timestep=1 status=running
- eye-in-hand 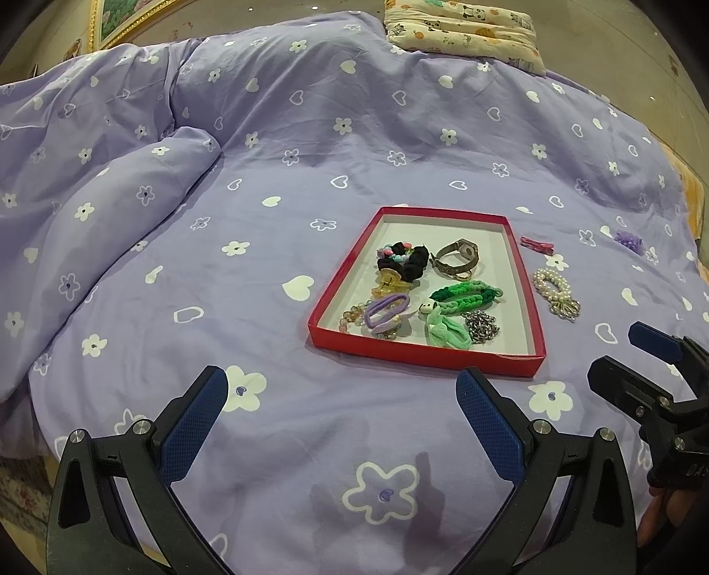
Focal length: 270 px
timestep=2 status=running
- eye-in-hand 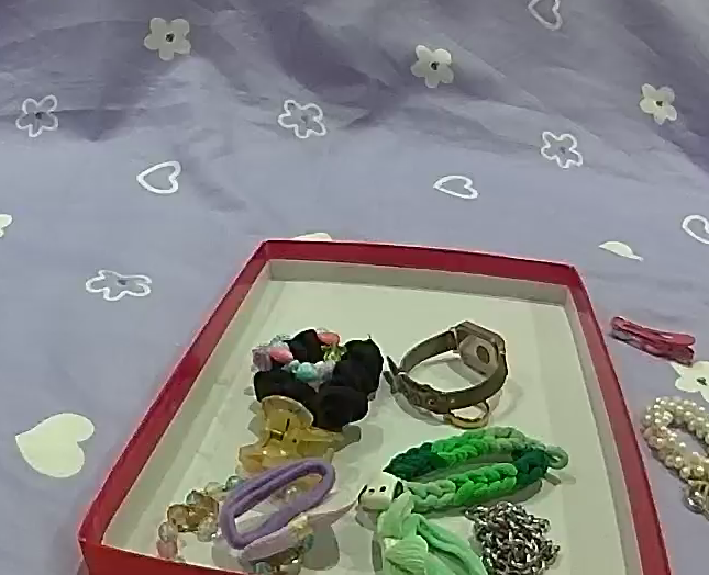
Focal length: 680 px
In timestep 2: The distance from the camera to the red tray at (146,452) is 27 centimetres.
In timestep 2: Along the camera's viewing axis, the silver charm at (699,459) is 30 centimetres out.
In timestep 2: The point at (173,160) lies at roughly 55 centimetres from the camera.
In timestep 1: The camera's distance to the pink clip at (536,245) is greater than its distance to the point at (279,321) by 6 centimetres.
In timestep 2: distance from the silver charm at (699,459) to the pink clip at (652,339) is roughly 12 centimetres
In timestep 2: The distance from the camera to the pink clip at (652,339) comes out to 41 centimetres.
